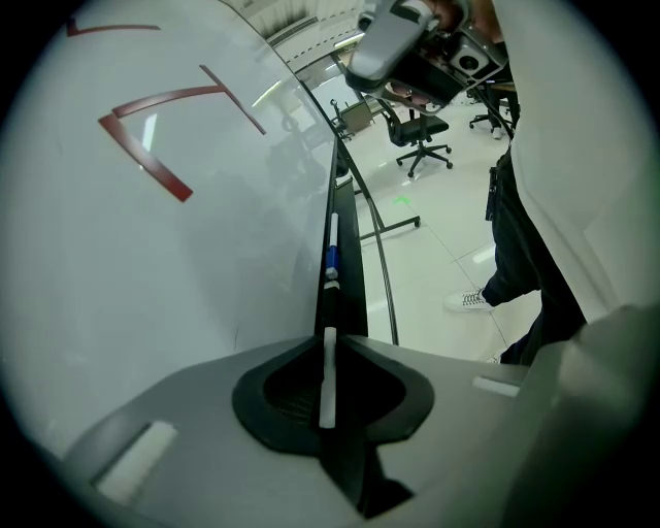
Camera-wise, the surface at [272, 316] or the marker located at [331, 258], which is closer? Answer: The surface at [272, 316].
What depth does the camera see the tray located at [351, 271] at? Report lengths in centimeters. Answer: About 16.3 cm.
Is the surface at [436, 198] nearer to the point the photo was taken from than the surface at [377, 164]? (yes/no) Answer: Yes.
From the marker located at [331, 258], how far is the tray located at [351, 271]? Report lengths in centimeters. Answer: About 3.0 cm.
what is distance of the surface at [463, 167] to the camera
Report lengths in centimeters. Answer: About 123.5 cm.
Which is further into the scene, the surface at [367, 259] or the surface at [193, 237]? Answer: The surface at [367, 259].
